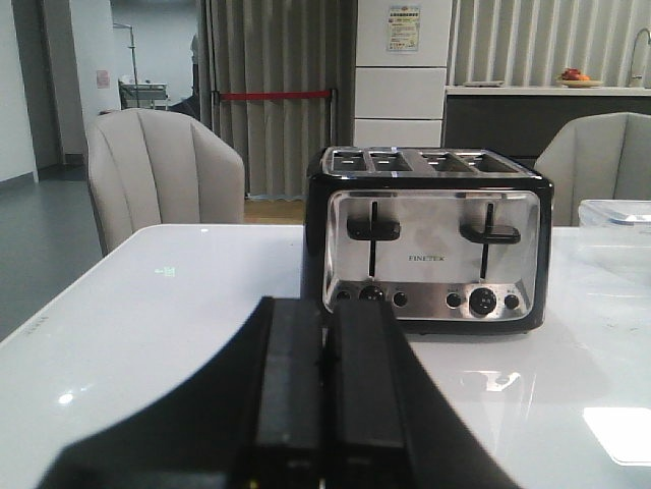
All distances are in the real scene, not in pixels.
> Point (106, 425) is how far from point (633, 421)?
42.4 cm
> What is the distance between point (601, 401) and point (388, 195), measured point to point?
26.1 cm
> Please estimate how far point (193, 402) lies from point (253, 281).
61.2 cm
> Which is farther from the spot the photo was taken from, point (253, 281) or point (193, 402)?
Point (253, 281)
> What's the distance from my viewpoint to point (633, 421)?
40.9 cm
> What's the z-distance of point (601, 401) from the camera?
43.4 cm
